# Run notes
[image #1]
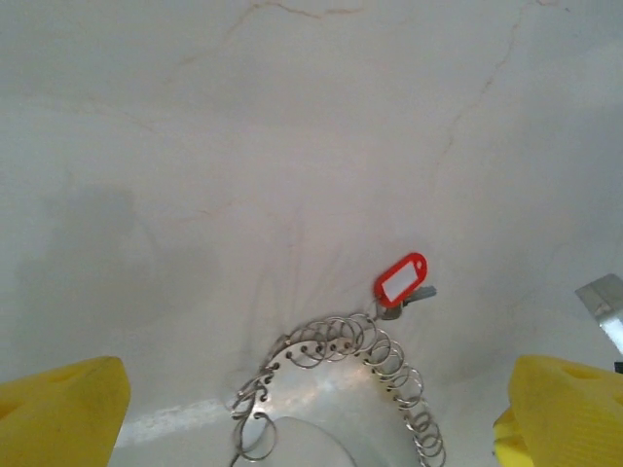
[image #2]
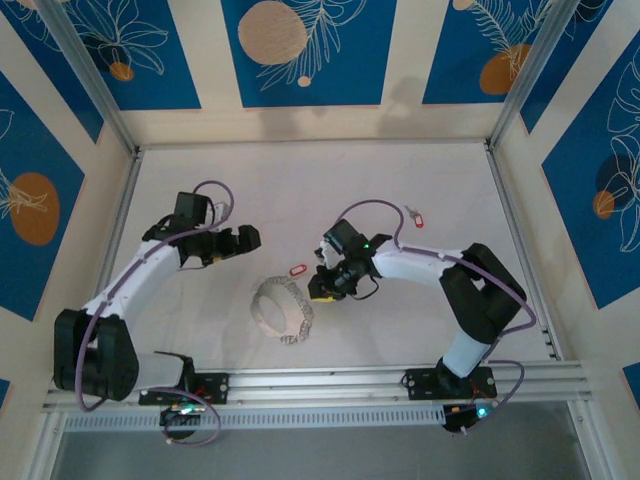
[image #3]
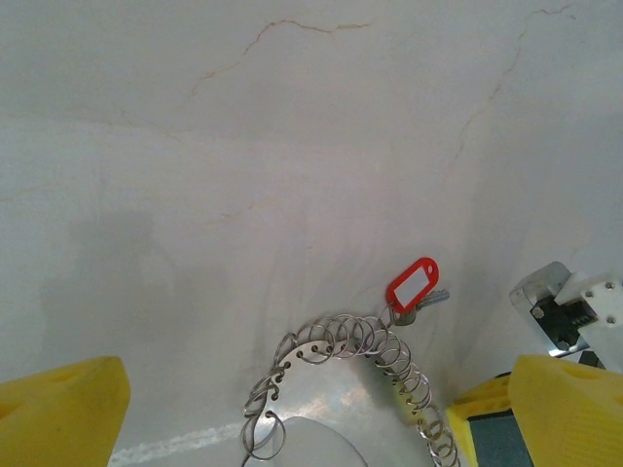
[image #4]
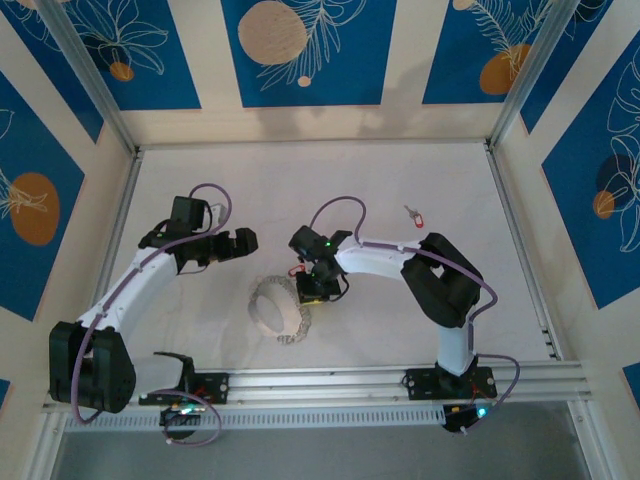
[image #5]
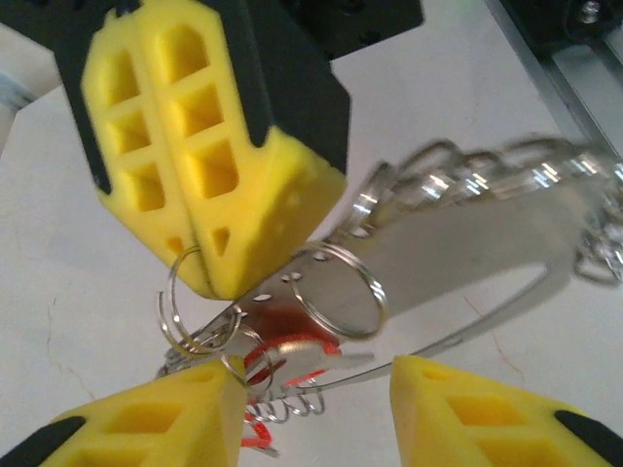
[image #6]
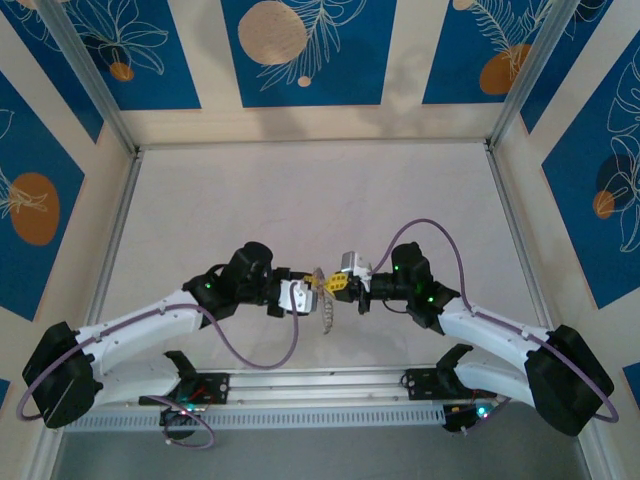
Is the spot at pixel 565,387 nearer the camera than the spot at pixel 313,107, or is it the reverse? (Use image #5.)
The spot at pixel 313,107 is in front.

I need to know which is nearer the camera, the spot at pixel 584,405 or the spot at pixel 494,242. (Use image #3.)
The spot at pixel 584,405, by the look of it.

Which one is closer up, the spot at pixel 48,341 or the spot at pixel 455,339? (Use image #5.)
It looks like the spot at pixel 455,339 is nearer.

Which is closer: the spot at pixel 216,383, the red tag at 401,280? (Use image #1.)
The spot at pixel 216,383, it seems.

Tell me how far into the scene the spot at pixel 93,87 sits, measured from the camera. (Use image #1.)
0.166m, roughly.

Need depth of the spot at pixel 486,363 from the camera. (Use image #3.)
0.292m, roughly.

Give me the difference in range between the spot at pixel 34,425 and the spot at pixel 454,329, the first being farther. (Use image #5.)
By about 0.113m.

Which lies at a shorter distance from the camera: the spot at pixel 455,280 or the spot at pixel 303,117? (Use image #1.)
The spot at pixel 303,117 is closer to the camera.

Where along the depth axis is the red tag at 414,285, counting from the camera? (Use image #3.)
About 0.255m from the camera.

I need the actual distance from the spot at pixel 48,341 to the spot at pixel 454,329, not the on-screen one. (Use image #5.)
Roughly 0.379m.

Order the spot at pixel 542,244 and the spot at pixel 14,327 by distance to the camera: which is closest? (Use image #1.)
The spot at pixel 14,327.

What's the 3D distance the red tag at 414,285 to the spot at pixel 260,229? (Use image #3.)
Roughly 0.112m in a straight line.

